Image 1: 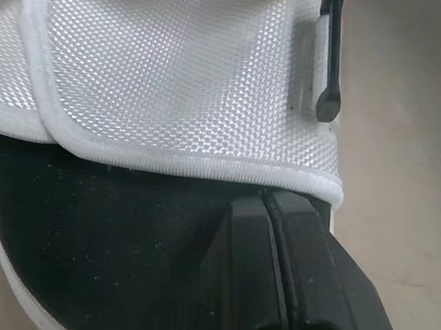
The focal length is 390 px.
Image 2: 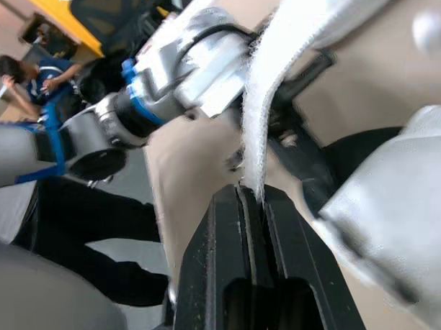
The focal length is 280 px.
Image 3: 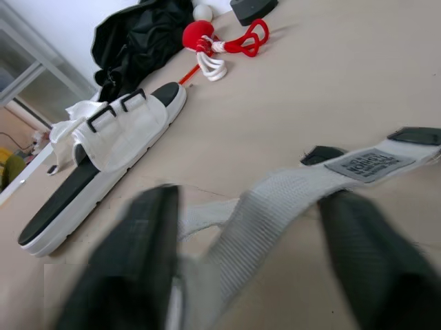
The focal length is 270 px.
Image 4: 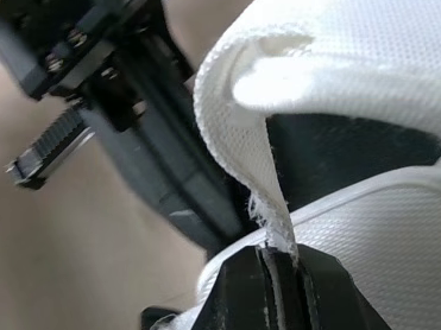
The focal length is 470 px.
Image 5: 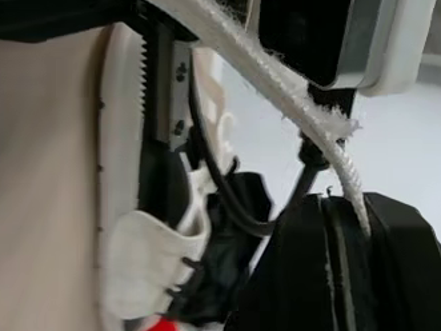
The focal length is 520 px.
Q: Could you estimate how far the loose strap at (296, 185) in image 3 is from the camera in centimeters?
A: 9.4 centimetres
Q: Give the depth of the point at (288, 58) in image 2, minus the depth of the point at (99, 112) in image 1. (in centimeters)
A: -3.9 centimetres
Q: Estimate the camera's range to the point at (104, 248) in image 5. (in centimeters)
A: 34.5 centimetres
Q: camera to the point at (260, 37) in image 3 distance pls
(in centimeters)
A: 35.7 centimetres
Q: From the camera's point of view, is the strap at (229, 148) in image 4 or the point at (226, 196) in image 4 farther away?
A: the point at (226, 196) in image 4
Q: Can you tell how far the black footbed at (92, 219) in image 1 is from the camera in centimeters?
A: 10.1 centimetres
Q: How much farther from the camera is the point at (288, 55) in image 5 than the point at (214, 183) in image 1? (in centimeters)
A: 4.9 centimetres
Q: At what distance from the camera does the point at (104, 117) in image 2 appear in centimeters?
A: 30.0 centimetres
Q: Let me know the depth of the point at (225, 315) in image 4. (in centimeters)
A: 6.5 centimetres
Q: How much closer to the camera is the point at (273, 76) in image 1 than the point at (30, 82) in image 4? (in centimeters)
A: 3.2 centimetres
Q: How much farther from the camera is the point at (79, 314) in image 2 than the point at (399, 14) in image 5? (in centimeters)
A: 10.2 centimetres
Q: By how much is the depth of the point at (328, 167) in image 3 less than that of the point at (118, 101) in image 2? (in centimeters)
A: 17.9 centimetres
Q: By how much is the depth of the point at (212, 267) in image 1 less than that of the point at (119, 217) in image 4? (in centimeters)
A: 13.5 centimetres
